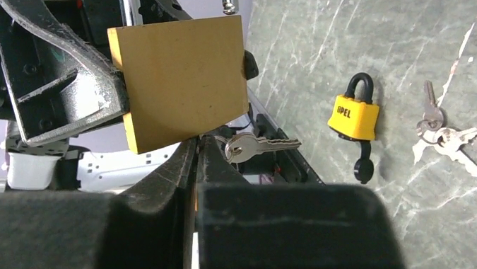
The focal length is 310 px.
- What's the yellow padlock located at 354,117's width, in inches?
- Approximately 1.7 inches.
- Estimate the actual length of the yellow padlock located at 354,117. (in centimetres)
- Somewhere around 6.8 centimetres.
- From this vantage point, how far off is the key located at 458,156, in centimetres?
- Around 21.7 centimetres.
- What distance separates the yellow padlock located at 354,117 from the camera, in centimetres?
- Around 29.5 centimetres.
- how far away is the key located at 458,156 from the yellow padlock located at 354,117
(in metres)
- About 0.090 metres.
